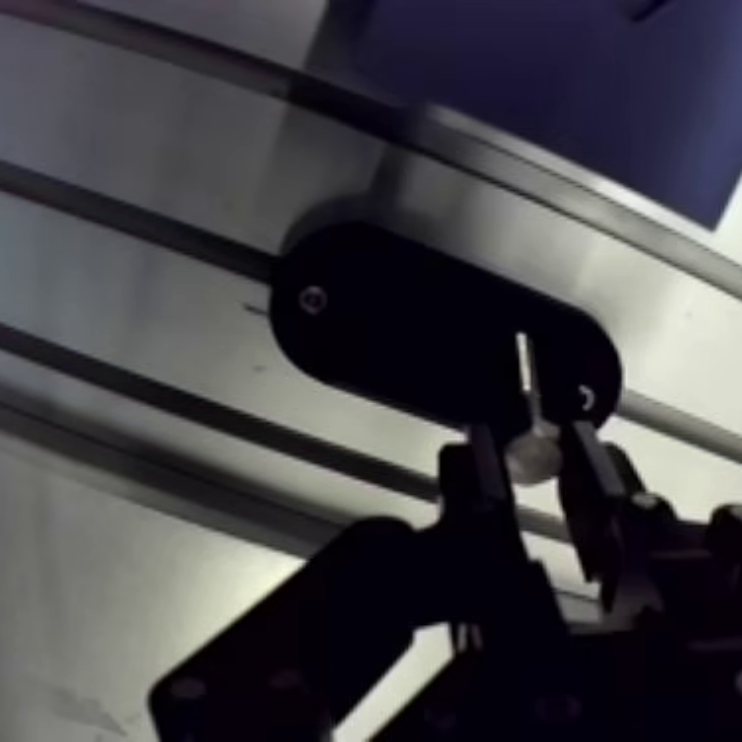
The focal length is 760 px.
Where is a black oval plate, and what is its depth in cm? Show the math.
Location: (393, 326)
Endpoints: (271, 277), (619, 399)
Size in pixels = √((619 - 271)² + (399 - 277)²) = 369 px
Physical size ≈ 10.5 cm
Distance = focal length × physical size / size in pixels = 760 × 10.5 / 369 = 21.6 cm
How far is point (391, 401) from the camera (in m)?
0.213
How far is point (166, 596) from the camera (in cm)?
24.1
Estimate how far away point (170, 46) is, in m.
0.184
